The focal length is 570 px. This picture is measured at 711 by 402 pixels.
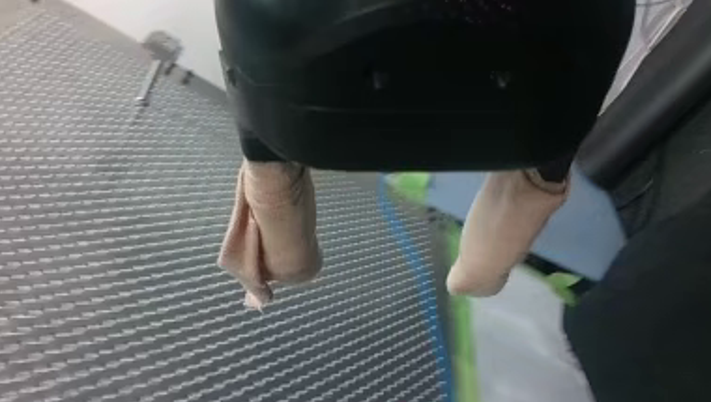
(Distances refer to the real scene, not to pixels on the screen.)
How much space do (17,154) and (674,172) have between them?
4.452ft

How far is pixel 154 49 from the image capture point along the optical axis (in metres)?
0.74

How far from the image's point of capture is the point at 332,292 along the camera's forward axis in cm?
75.0

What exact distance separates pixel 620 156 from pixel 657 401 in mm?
737

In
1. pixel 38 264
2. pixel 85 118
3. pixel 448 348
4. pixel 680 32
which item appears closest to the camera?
pixel 38 264

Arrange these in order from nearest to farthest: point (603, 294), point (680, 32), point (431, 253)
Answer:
1. point (431, 253)
2. point (603, 294)
3. point (680, 32)

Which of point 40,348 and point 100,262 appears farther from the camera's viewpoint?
point 100,262

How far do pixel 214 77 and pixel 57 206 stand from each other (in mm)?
462

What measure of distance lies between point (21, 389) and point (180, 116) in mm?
485

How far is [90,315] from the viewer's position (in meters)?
0.53

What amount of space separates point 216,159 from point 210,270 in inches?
8.52

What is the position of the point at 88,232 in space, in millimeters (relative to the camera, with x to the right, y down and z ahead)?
(-280, 34, 602)

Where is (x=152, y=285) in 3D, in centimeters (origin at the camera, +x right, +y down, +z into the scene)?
(-21.3, 8.9, 59.7)

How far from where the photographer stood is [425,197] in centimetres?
110.7

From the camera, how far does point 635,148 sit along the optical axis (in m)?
1.45

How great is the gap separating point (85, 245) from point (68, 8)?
0.49m

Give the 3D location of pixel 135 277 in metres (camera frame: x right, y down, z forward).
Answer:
(-0.229, 0.080, 0.593)

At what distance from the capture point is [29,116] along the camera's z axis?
67.7 cm

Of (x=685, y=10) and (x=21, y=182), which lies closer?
(x=21, y=182)

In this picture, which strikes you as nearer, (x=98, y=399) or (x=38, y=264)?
(x=98, y=399)

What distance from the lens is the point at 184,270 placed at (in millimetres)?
637

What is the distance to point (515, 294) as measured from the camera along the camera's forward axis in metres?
1.05

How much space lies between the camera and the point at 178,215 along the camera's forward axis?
69.5 cm
